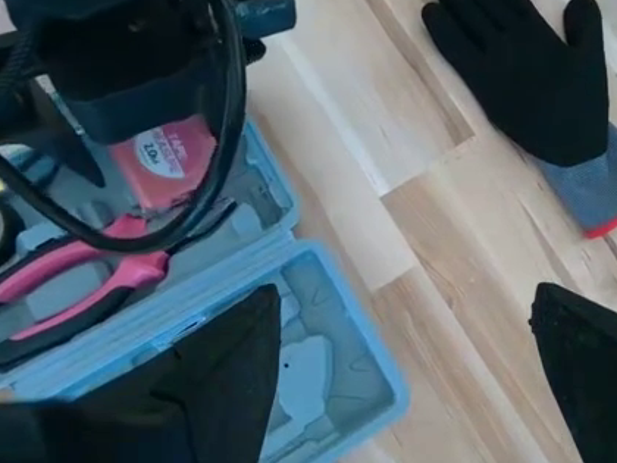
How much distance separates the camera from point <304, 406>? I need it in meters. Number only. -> 0.284
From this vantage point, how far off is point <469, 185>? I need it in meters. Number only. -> 0.325
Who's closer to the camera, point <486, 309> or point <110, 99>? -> point <110, 99>
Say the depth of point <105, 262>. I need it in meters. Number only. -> 0.302
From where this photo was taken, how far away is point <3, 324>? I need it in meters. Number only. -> 0.295
